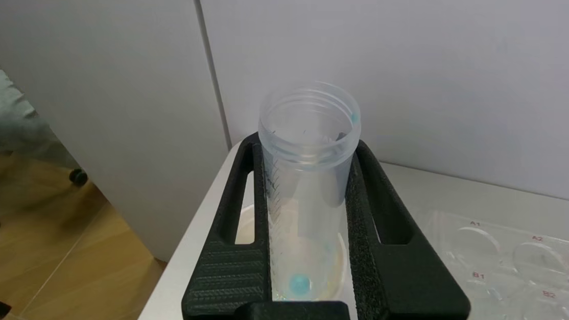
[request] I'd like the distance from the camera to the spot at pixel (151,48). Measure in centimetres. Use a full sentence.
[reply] The range from the camera to the spot at pixel (151,48) is 36.3 cm.
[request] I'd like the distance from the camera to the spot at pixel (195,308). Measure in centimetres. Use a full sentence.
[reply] The range from the camera to the spot at pixel (195,308) is 6.6 cm.
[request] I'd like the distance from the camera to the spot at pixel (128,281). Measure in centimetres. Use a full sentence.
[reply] The range from the camera to the spot at pixel (128,281) is 107.5 cm.
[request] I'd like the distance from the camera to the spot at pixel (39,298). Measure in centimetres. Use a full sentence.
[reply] The range from the camera to the spot at pixel (39,298) is 106.7 cm.
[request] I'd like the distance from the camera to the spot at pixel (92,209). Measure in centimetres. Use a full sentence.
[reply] The range from the camera to the spot at pixel (92,209) is 127.7 cm.
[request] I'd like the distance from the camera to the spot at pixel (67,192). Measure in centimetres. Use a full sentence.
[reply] The range from the camera to the spot at pixel (67,192) is 135.5 cm.
